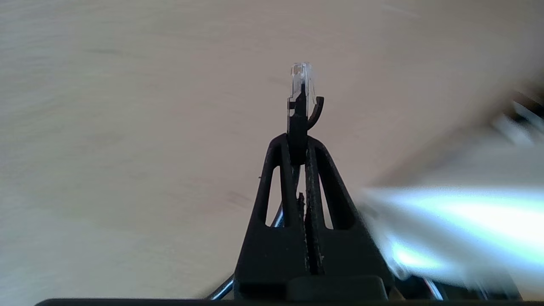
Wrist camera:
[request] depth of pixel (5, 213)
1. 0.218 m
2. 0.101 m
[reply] 1
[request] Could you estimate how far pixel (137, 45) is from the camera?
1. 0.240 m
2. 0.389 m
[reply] 1
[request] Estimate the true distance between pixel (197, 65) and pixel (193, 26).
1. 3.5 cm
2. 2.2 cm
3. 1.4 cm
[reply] 1
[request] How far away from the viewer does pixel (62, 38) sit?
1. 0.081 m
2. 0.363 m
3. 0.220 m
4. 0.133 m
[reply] 3
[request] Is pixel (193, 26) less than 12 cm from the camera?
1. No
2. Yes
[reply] 1
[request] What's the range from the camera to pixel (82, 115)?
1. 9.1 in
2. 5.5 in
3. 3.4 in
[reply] 1
